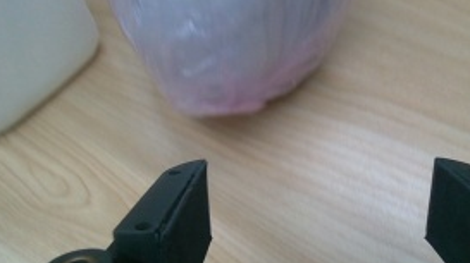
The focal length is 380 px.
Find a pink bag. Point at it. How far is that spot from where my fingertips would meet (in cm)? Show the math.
Where the fingertips would meet: at (318, 183), depth ≈ 11.2 cm
Pink bag: at (229, 19), depth ≈ 14.7 cm
Forward = object depth - fingertip depth = 14.7 - 11.2 = 3.5 cm
Right of the fingertips ≈ -3.2 cm
Down from the fingertips ≈ -6.2 cm
Distance = √(forward² + right² + down²) = √(3.5² + (-3.2)² + (-6.2)²) = 7.8 cm
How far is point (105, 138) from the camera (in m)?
0.20
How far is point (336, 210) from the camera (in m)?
0.18
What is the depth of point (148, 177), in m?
0.19
